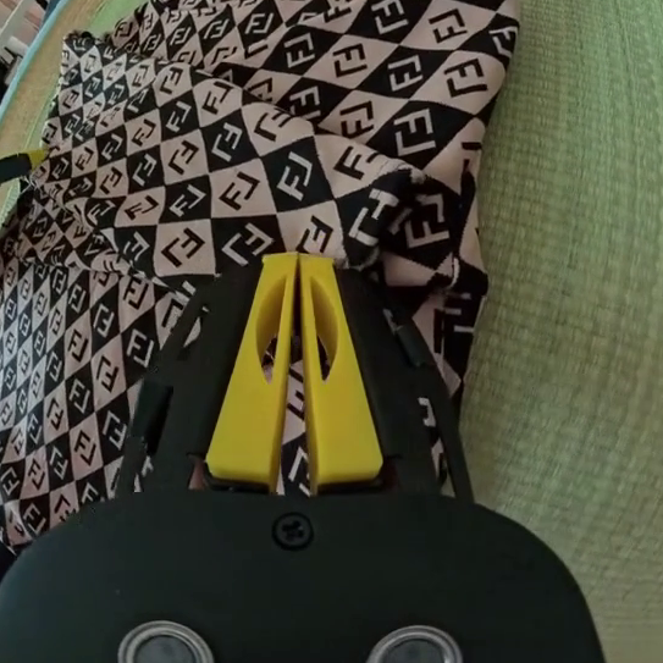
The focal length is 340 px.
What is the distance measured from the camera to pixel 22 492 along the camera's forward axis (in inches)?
9.53

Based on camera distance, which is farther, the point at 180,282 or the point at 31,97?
the point at 31,97

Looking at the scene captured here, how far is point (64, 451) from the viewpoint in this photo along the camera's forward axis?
253 millimetres

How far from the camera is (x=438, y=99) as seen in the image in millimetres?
160

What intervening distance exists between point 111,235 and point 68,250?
0.09 metres

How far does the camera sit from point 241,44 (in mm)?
225

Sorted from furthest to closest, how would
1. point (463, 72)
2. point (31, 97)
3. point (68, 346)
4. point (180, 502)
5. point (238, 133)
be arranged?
point (31, 97)
point (68, 346)
point (238, 133)
point (463, 72)
point (180, 502)

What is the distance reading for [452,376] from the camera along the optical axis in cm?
17.3

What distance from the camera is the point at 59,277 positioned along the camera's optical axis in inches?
11.46

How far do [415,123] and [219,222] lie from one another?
137 mm

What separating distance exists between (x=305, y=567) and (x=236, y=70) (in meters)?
0.31

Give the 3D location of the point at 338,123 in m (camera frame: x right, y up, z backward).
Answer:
(0.007, 0.132, -0.192)

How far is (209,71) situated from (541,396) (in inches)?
13.47

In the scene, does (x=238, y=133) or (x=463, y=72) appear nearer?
(x=463, y=72)

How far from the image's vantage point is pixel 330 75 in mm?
193

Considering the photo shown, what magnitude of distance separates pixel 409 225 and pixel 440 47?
0.418 ft

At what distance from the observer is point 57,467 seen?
252 mm

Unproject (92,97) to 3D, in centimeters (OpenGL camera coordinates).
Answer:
(-28.4, 27.0, -27.5)

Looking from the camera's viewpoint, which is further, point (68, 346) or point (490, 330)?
point (68, 346)

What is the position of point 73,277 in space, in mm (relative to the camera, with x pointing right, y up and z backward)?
(-262, 45, -282)

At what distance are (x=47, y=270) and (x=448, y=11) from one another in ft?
1.52

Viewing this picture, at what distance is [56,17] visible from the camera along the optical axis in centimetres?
40.7

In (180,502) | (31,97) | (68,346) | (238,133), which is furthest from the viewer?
(31,97)
